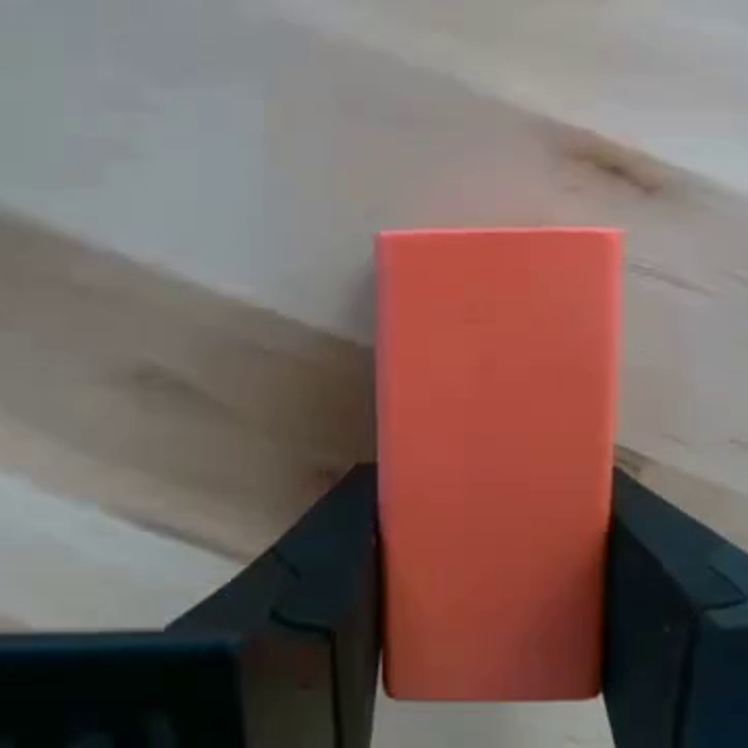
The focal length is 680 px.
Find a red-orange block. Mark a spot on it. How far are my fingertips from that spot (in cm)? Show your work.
Where the fingertips would meet: at (474, 490), depth: about 10.9 cm
Red-orange block: at (499, 458), depth: about 7.9 cm
Ahead = object depth - fingertip depth = 7.9 - 10.9 = -3.0 cm
Right of the fingertips: about 0.0 cm
Down from the fingertips: about -0.9 cm
Straight-line distance = sqrt(ahead^2 + right^2 + down^2) = sqrt((-3.0)^2 + 0.0^2 + (-0.9)^2) = 3.1 cm
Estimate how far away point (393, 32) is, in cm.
10.1
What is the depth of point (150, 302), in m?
0.111
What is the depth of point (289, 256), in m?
0.108
